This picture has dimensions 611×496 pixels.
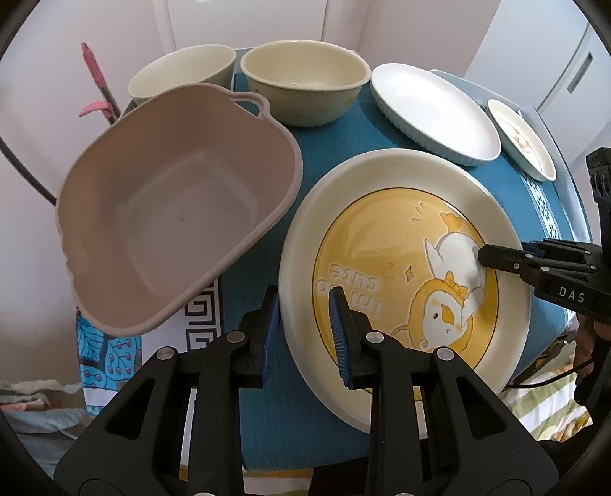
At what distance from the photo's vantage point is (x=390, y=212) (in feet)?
0.539

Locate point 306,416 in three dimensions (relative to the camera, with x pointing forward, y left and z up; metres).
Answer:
(0.126, -0.002, -0.117)

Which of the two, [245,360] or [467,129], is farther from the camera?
[467,129]

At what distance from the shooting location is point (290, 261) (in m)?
0.117

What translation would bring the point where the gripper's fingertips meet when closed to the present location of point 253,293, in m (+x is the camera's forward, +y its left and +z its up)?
(0.027, 0.035, -0.001)

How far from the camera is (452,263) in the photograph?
0.502ft

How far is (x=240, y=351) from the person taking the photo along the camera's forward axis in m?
0.070

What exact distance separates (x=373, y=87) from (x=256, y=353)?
287 mm

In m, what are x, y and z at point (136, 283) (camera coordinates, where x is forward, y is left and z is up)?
(0.145, 0.129, -0.032)

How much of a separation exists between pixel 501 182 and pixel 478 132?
81mm

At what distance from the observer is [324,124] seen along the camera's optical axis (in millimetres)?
226

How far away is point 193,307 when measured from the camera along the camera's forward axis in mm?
148

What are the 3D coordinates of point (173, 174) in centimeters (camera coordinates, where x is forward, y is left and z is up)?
(18.8, 12.2, 6.4)

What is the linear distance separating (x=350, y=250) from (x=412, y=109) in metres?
0.232

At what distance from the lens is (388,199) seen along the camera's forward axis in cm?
16.8

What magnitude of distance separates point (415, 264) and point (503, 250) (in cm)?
7.5

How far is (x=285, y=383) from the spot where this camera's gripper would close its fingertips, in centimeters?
5.9

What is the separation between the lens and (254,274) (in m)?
0.163

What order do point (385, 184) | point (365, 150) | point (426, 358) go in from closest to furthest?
point (426, 358), point (385, 184), point (365, 150)

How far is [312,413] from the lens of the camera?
0.126 m

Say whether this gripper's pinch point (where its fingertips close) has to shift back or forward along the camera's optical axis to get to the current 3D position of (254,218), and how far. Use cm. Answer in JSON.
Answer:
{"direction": "forward", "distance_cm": 4.7}

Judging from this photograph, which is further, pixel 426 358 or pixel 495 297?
pixel 495 297

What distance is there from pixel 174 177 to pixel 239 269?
4.33 inches

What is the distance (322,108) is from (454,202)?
0.146 m

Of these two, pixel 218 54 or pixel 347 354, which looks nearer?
pixel 347 354

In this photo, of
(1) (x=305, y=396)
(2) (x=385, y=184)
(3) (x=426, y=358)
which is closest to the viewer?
(3) (x=426, y=358)

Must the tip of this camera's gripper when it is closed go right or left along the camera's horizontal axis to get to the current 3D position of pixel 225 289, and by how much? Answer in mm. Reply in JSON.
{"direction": "left", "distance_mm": 55}
